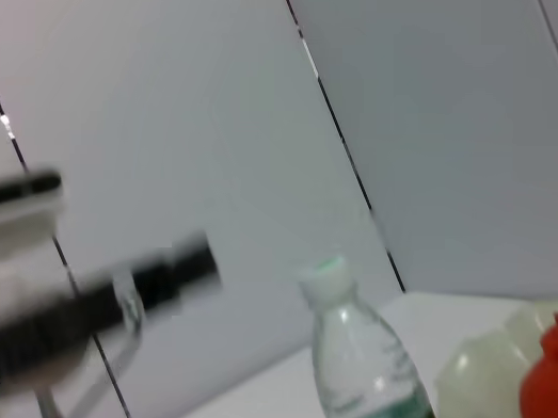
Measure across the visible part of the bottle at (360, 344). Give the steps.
Actual span ≈ 5.2 cm
Edge pixels: (313, 364), (394, 331)
Span in the image = √((394 − 313)² + (364 − 331)²) = 87 px
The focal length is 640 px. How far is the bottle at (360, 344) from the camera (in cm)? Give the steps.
Distance = focal length × actual span ÷ span in the image = 640 × 5.2 ÷ 87 = 38.3 cm
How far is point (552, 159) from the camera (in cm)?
63.8
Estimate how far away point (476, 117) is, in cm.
70.3
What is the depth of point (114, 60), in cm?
84.7
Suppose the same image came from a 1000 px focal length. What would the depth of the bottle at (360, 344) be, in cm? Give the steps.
Distance = focal length × actual span ÷ span in the image = 1000 × 5.2 ÷ 87 = 59.8 cm
